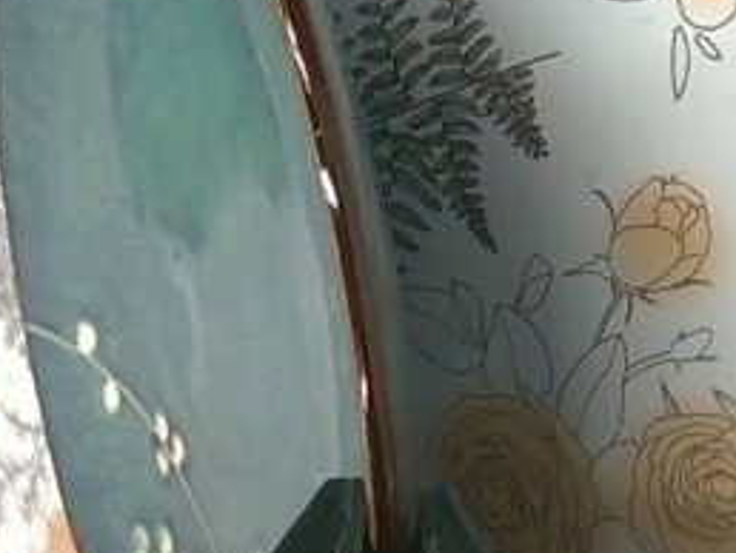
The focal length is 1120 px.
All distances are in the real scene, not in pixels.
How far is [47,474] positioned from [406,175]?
0.174 metres

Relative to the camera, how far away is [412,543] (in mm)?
124

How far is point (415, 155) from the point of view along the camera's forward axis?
0.205m

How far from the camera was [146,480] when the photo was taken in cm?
24.8

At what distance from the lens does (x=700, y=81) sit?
0.162 metres

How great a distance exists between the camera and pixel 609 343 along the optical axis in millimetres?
178

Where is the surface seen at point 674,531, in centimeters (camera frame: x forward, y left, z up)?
(17.2, -4.8, -4.0)

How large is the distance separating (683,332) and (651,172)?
0.080ft

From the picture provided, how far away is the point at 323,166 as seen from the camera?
12.5 cm

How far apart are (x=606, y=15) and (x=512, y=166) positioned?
0.096ft

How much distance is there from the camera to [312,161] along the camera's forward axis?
0.413 feet

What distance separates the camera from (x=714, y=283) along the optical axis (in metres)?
0.163

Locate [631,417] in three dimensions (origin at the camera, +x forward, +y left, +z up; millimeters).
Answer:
(176, -42, -23)

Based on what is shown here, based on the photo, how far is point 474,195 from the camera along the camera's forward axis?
0.195 meters

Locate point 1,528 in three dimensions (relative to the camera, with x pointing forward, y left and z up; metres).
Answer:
(0.355, 0.117, -0.081)
